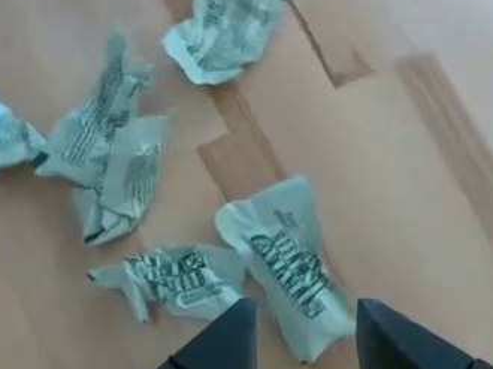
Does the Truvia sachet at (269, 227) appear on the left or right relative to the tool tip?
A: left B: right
A
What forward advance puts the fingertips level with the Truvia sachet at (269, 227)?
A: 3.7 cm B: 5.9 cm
B
